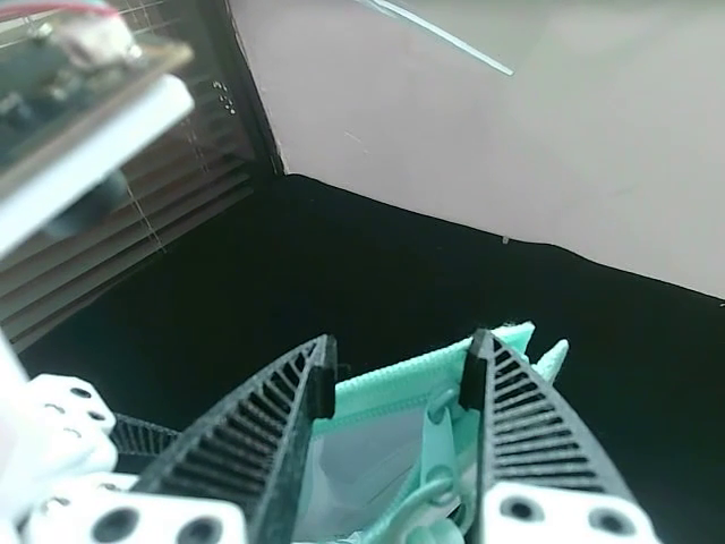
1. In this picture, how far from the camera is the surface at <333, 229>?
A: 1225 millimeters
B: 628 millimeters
B
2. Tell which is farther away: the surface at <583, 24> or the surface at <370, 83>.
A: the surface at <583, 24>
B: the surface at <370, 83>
B
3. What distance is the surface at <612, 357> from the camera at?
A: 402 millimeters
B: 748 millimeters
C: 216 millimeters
A
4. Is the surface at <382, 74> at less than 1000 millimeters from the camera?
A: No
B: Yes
B
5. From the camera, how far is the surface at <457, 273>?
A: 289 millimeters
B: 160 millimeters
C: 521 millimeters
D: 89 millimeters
C
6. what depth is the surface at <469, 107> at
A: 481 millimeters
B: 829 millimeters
A
